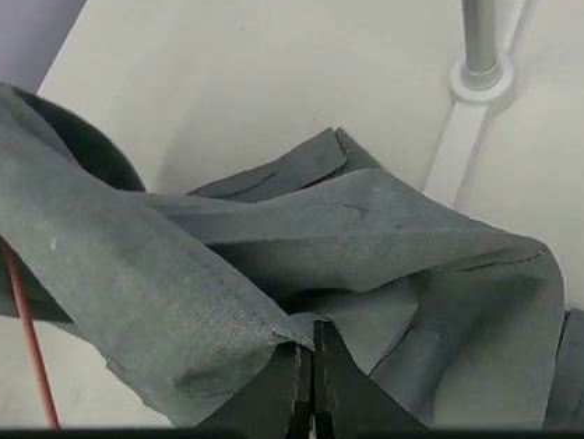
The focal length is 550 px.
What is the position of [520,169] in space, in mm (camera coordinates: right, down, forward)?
(196, -42, 464)

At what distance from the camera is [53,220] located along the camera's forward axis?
0.144m

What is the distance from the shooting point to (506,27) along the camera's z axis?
493mm

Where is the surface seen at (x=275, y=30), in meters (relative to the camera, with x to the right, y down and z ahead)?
(-0.017, -0.208, 0.621)

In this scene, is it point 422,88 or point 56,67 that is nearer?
point 422,88

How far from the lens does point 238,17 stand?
0.650 metres

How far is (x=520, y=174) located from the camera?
0.463 meters

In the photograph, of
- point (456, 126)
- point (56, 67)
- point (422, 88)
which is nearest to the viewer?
point (456, 126)

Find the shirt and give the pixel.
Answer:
(355,241)

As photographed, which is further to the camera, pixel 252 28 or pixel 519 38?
pixel 252 28

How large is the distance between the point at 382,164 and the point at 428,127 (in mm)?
54

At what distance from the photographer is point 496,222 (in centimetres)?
45.6

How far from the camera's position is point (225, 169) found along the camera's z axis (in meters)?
0.581

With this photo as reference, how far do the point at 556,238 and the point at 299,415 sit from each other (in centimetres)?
41.1

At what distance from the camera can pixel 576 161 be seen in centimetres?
44.8

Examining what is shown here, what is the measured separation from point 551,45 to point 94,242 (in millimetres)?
481

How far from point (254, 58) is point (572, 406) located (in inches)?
18.27

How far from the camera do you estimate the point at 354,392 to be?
0.092 meters
